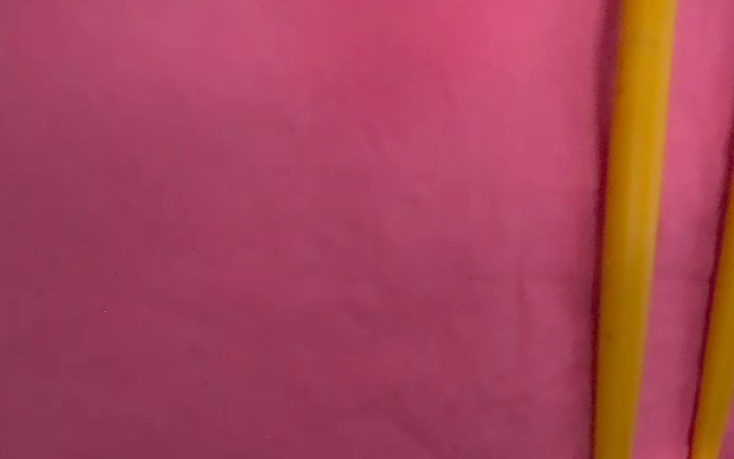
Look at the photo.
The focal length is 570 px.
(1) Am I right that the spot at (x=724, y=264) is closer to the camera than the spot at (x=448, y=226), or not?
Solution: No.
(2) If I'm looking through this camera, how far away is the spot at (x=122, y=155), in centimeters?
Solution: 5.4
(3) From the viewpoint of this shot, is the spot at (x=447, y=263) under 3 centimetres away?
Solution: No.
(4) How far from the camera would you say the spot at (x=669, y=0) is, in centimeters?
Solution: 6.5
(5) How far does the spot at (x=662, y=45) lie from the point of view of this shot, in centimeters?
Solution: 6.7
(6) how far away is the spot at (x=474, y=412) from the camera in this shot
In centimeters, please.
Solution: 7.4
